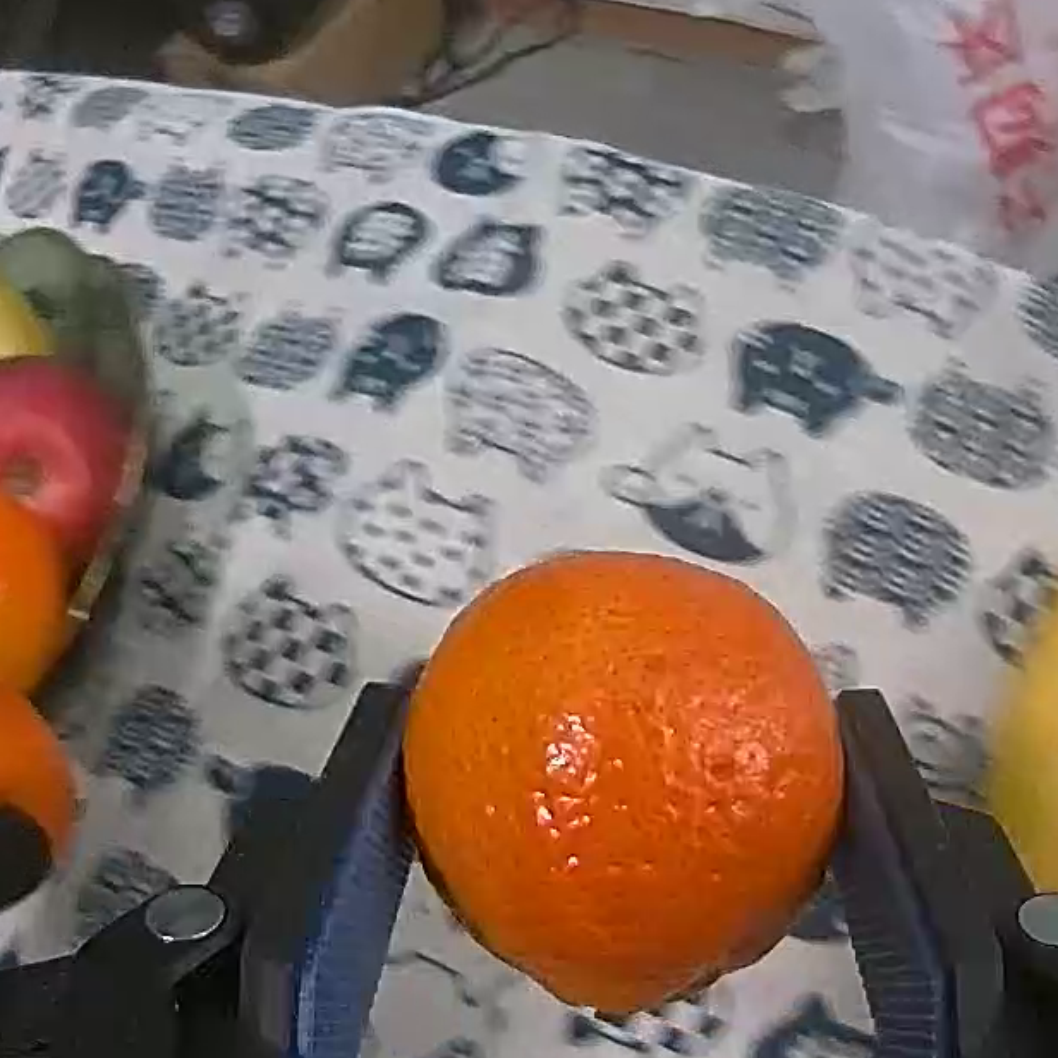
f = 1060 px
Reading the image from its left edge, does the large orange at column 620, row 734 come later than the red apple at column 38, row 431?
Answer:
Yes
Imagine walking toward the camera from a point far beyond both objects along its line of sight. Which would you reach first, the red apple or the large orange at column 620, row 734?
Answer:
The red apple
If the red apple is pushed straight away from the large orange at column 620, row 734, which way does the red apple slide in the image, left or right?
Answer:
Left
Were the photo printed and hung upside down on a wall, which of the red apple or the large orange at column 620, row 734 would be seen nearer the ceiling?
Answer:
The large orange
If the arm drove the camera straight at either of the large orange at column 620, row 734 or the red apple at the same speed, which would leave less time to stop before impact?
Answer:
The large orange
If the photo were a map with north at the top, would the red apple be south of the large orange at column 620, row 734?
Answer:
No
